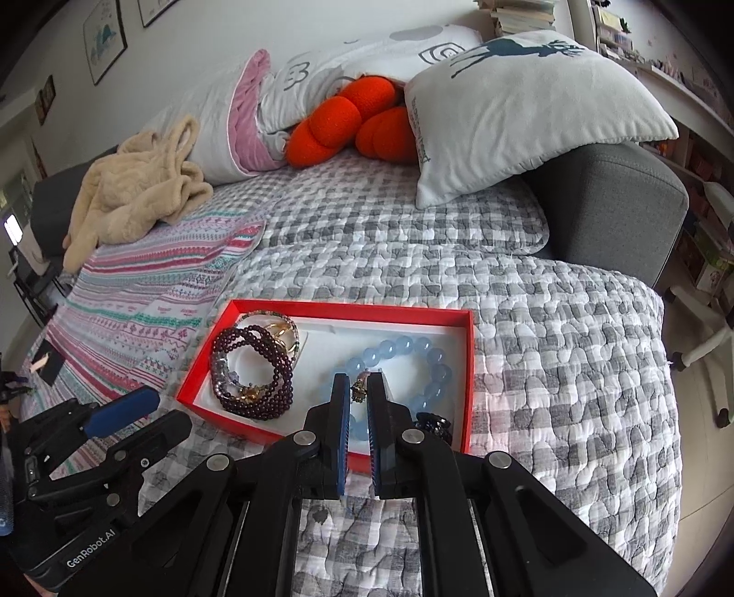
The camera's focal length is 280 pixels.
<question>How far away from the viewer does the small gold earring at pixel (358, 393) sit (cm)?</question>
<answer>About 15.6 cm.</answer>
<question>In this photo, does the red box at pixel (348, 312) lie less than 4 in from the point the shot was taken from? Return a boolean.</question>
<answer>False</answer>
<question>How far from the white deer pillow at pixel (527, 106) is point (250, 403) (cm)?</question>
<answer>About 39.7 cm.</answer>
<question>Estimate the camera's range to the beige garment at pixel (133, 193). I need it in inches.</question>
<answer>About 26.7 in.</answer>
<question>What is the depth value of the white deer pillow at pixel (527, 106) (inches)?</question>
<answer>About 8.5 in.</answer>
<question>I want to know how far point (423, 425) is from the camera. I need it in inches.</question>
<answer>About 5.0 in.</answer>
